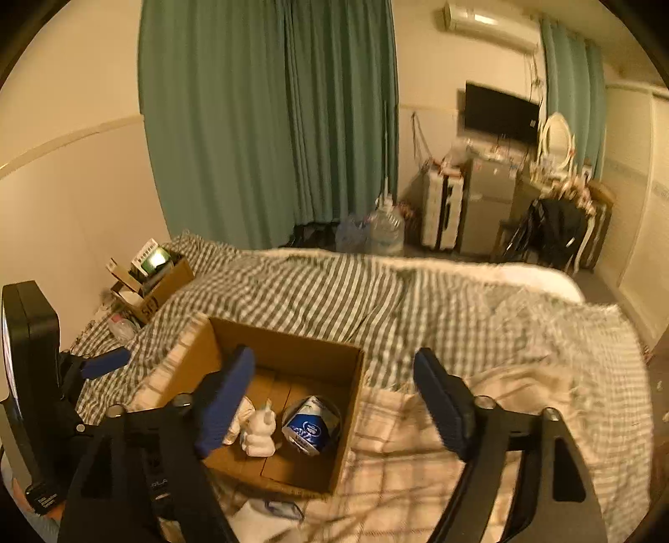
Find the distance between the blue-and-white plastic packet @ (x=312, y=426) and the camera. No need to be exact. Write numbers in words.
Twenty-eight centimetres.

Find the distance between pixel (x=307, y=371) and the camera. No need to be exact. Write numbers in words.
Thirty-six centimetres.

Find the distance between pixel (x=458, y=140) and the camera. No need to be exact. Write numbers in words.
One hundred seventy-four centimetres.

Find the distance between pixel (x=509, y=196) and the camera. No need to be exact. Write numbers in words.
One hundred fifty-seven centimetres.

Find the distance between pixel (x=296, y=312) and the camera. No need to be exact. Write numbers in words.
Forty-eight centimetres.

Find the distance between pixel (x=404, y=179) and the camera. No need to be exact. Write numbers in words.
Two hundred nine centimetres.

